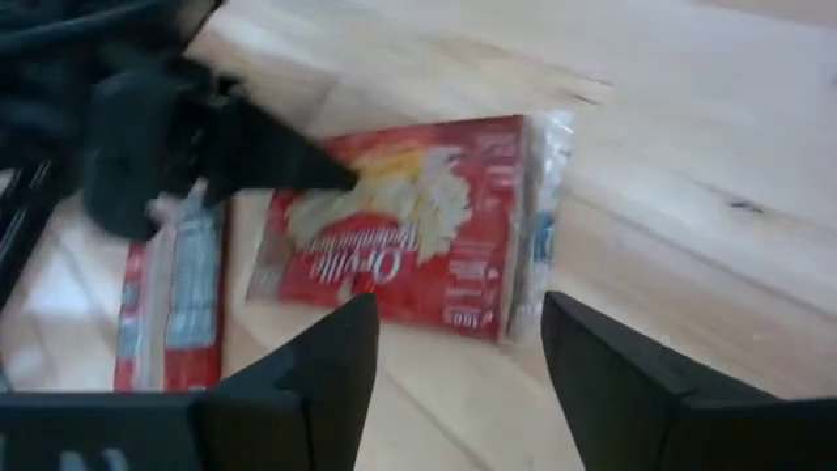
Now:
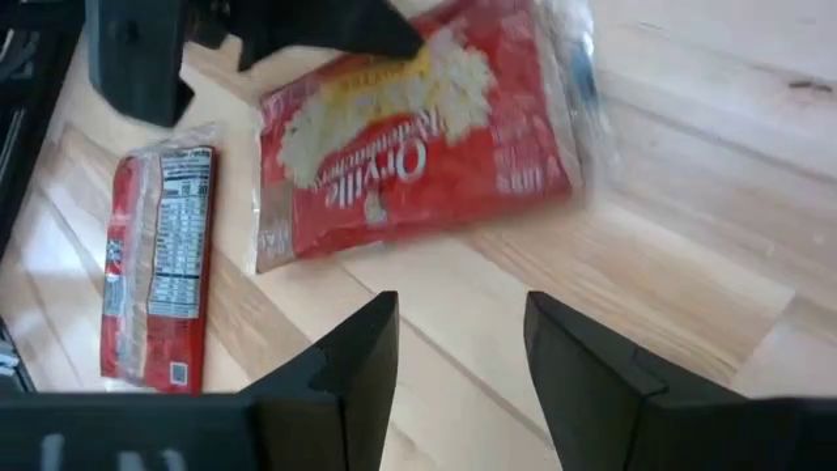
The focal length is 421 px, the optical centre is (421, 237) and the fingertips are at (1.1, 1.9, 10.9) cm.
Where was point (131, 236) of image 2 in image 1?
[148, 278]
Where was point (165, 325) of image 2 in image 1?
[183, 353]
